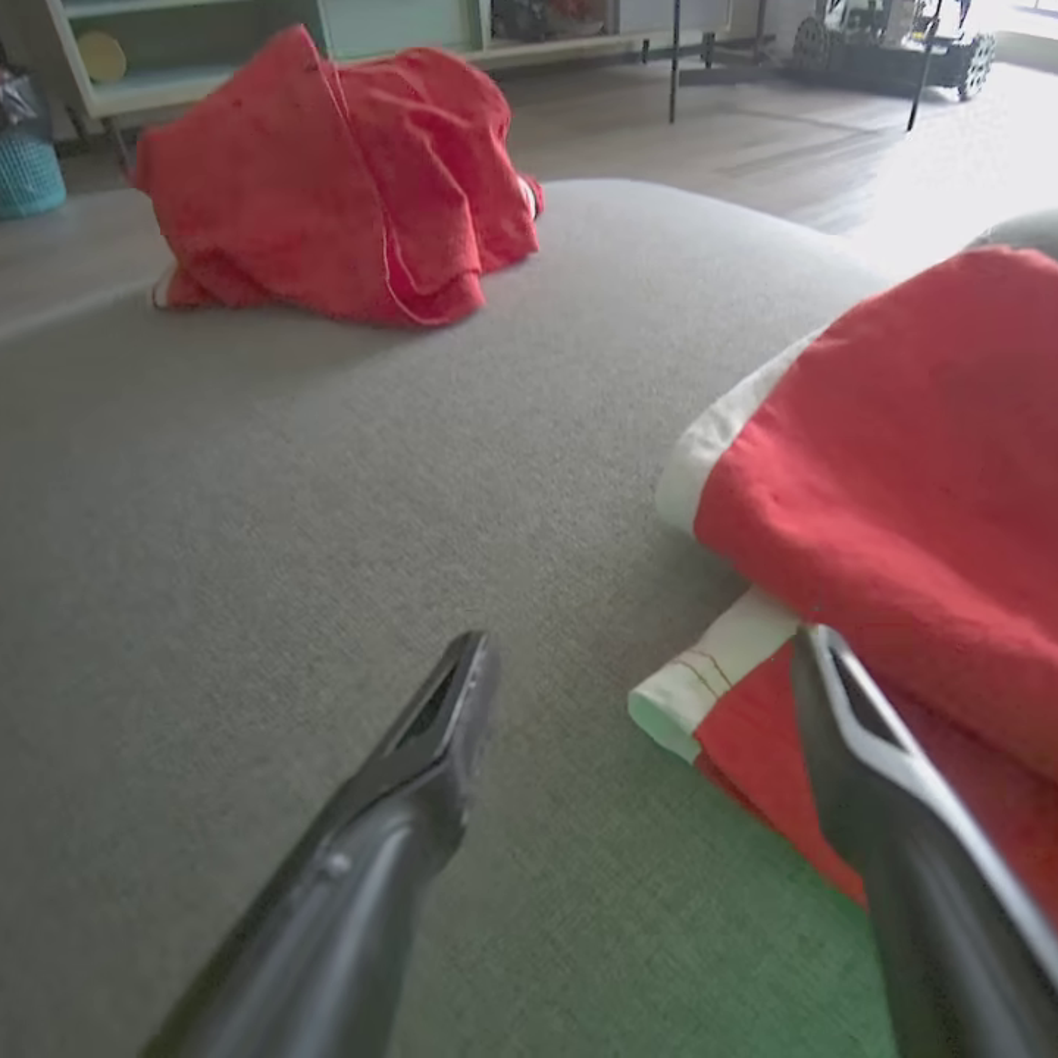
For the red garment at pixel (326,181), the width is 6.4 in.
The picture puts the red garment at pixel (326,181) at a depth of 12.1 in.
